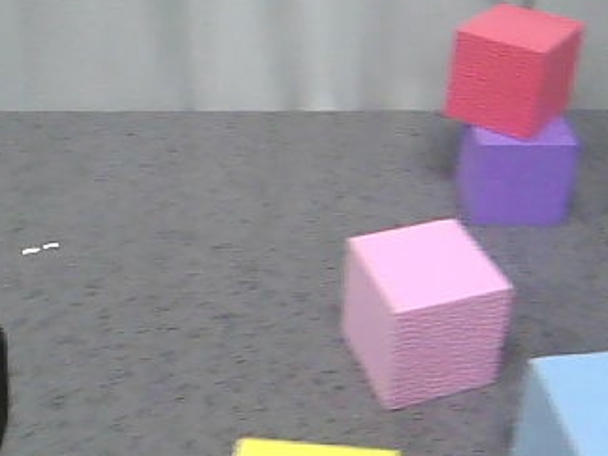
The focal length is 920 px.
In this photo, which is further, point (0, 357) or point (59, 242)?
point (59, 242)

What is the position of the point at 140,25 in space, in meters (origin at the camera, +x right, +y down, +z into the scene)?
(-0.120, -0.148, 0.674)

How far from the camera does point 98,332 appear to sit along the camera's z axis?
498 millimetres

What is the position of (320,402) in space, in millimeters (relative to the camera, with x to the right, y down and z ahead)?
(8, 83, 454)

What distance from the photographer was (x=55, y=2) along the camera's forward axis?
65.8 cm

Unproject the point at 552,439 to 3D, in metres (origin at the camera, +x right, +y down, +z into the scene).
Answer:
(0.100, 0.084, 0.376)

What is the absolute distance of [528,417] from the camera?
400 millimetres

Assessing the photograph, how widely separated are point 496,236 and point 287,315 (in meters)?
0.15

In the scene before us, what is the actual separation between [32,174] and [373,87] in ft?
0.85

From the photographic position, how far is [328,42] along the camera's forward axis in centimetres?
68.8

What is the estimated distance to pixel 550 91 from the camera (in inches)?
21.67

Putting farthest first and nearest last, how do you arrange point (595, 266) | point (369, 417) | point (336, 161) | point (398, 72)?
point (398, 72)
point (336, 161)
point (595, 266)
point (369, 417)

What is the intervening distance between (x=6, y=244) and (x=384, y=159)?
257 mm

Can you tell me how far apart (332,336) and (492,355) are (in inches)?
3.39

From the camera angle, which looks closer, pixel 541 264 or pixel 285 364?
pixel 285 364

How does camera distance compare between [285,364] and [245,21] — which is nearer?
[285,364]

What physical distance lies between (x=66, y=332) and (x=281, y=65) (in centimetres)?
28.8

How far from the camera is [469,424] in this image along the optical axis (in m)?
0.44

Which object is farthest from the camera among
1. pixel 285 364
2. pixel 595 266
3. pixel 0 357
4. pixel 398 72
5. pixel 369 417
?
pixel 398 72

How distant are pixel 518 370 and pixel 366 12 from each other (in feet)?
1.02

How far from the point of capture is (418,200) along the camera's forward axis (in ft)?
1.99

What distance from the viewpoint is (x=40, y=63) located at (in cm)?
68.3

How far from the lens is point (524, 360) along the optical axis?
0.48 meters
